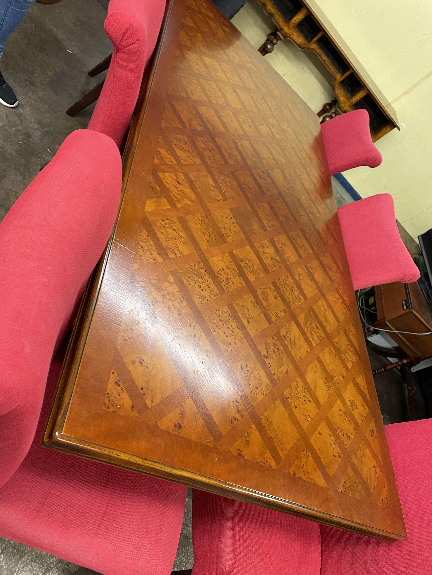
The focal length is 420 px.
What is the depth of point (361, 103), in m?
4.799
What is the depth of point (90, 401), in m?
1.402
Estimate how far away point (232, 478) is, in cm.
158.2
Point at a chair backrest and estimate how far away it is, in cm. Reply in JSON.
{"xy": [349, 142], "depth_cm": 330.2}
